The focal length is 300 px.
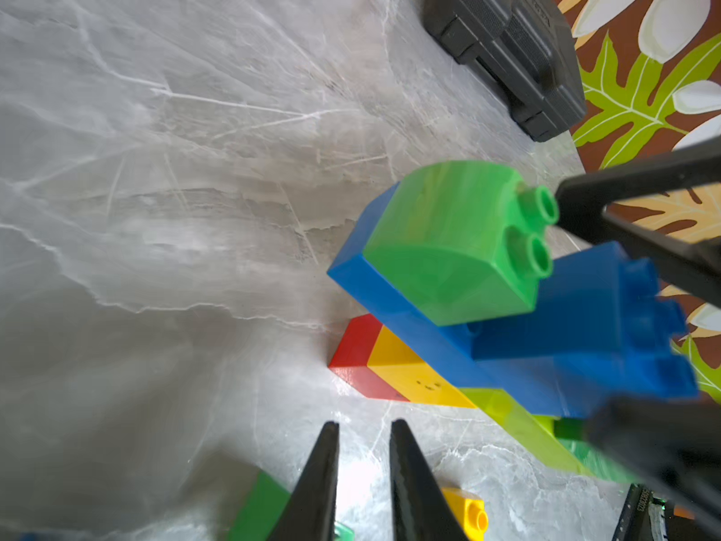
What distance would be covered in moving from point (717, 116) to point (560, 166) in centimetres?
22.2

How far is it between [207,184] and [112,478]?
12.2 cm

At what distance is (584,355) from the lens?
0.069m

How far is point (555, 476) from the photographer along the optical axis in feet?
0.857

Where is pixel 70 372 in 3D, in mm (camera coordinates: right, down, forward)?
(-107, 35, 113)

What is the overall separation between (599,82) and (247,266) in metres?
0.679

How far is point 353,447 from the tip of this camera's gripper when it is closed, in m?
0.082

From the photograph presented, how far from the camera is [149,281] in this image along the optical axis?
13.3 cm

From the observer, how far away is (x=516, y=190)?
7.3 centimetres

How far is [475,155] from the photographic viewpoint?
0.320 meters

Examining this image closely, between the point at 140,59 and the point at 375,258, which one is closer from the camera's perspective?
the point at 375,258

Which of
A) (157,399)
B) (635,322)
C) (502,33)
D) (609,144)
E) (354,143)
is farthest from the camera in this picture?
(609,144)

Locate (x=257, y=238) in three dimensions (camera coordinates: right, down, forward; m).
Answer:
(-0.056, -0.016, 0.165)

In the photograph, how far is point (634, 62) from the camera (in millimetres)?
488

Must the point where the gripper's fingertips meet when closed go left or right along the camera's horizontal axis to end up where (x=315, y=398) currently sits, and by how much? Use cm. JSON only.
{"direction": "left", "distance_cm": 2.5}

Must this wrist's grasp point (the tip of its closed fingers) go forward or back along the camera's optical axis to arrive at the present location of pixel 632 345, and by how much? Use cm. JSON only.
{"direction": "back", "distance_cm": 2.9}

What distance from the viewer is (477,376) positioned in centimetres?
9.5

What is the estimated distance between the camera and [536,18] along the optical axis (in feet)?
1.135

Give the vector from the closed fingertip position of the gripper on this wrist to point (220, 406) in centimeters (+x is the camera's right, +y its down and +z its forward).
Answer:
(-6.4, 0.7, 4.1)

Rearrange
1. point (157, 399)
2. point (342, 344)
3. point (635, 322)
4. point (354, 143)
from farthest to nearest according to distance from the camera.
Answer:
point (354, 143) → point (342, 344) → point (157, 399) → point (635, 322)

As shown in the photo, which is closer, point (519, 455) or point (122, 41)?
point (122, 41)

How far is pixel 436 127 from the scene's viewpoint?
0.290m

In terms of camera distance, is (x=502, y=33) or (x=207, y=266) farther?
(x=502, y=33)

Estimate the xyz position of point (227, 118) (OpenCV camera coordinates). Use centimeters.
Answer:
(-7.6, -8.1, 17.2)

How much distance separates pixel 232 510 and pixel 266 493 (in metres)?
0.015

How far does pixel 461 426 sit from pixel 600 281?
17.3cm

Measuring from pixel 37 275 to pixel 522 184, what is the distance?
167 millimetres
